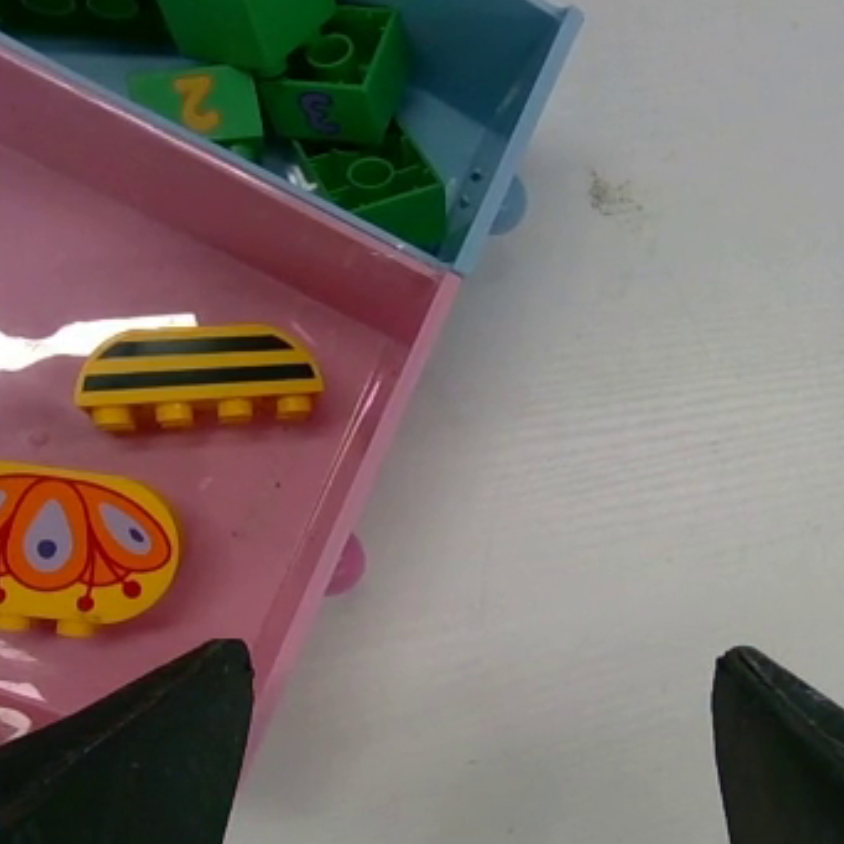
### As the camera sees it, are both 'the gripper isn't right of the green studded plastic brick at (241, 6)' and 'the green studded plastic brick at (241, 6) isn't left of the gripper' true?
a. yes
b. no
b. no

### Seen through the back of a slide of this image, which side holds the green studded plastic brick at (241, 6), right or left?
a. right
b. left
a. right

